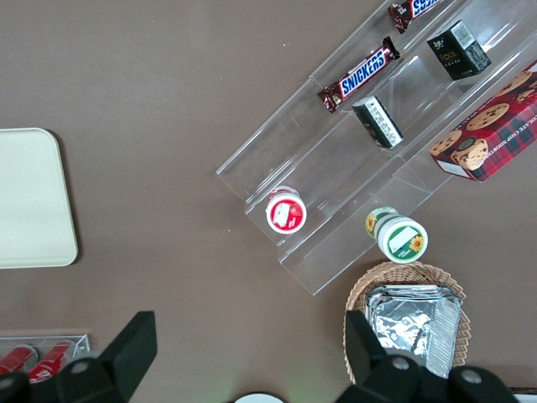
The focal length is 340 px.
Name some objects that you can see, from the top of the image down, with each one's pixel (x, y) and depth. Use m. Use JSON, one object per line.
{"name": "brown chocolate bar", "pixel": [333, 95], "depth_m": 0.488}
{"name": "small black box", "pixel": [371, 112], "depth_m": 0.404}
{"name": "clear plastic tray", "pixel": [341, 175], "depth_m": 0.602}
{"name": "white red lid jar", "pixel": [286, 213], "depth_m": 0.409}
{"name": "white sunflower label jar", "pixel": [402, 239], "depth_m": 0.367}
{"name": "wicker basket", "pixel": [388, 273], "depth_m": 0.619}
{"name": "silver foil package", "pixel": [422, 321], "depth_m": 0.585}

